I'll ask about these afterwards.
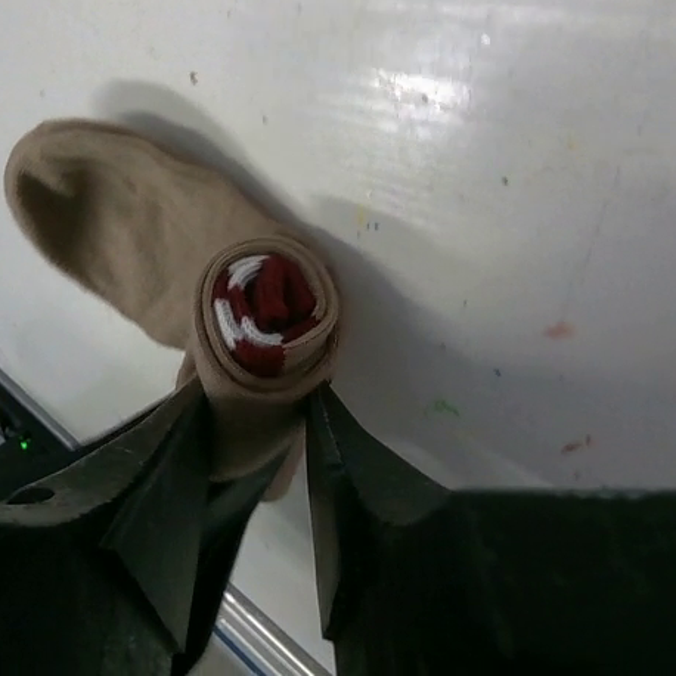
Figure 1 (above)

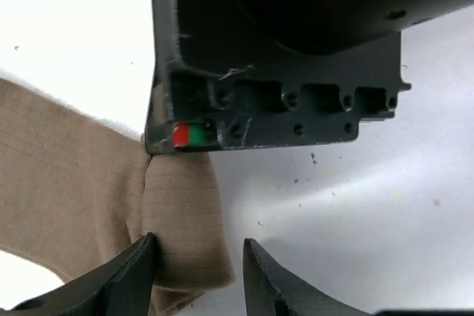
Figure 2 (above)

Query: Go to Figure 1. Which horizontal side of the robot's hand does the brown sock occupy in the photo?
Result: left
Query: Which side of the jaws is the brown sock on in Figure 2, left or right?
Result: left
